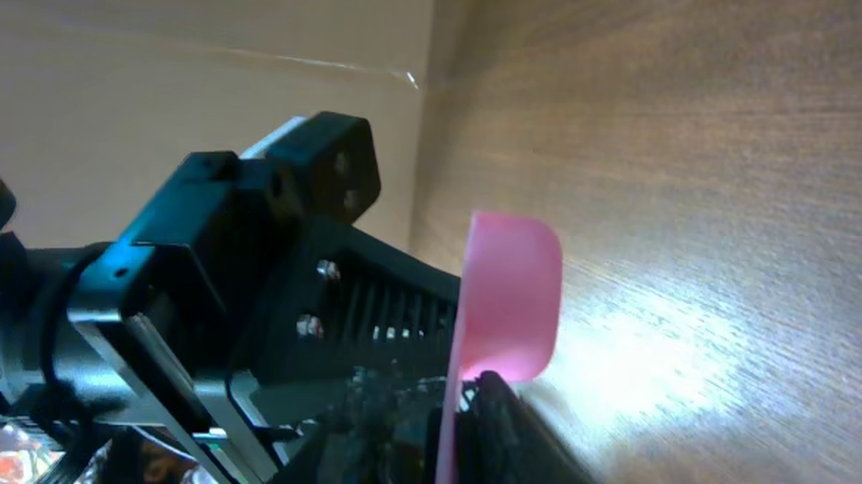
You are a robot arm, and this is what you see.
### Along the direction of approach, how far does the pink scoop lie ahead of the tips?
2.3 centimeters forward.

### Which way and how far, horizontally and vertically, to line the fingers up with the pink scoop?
Roughly 1.8 centimeters to the right and 1.4 centimeters up.

